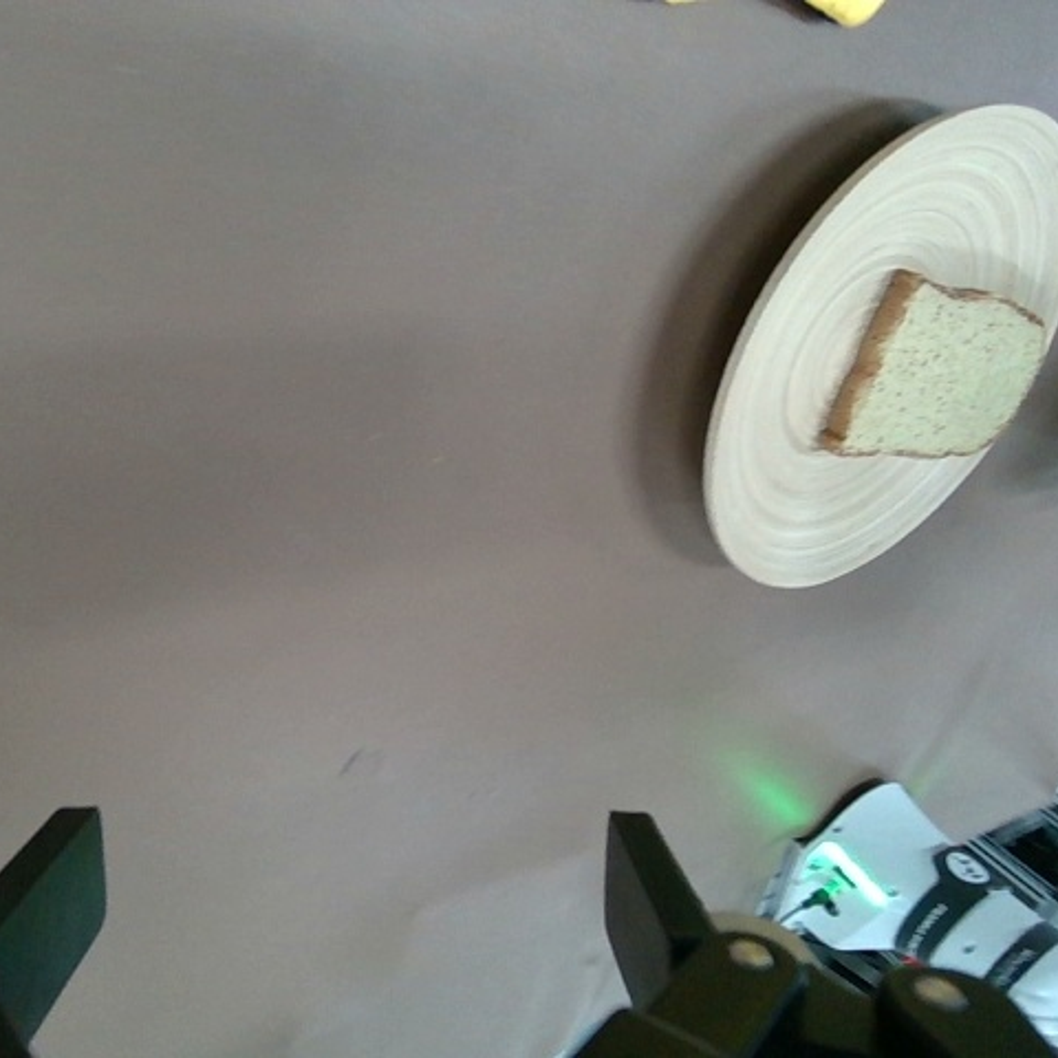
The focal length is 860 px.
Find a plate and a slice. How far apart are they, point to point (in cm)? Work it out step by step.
Plate: pixel (970, 203), depth ~ 49.8 cm
Slice: pixel (946, 364), depth ~ 54.2 cm
Difference across the image ~ 8.7 cm
Depth difference = 54.2 - 49.8 = 4.4 cm
Distance = sqrt(difference across the image**2 + depth difference**2) = sqrt(8.7**2 + 4.4**2) = 9.7 cm
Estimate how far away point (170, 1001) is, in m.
0.556
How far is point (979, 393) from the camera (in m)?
0.563
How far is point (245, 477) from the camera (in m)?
0.391
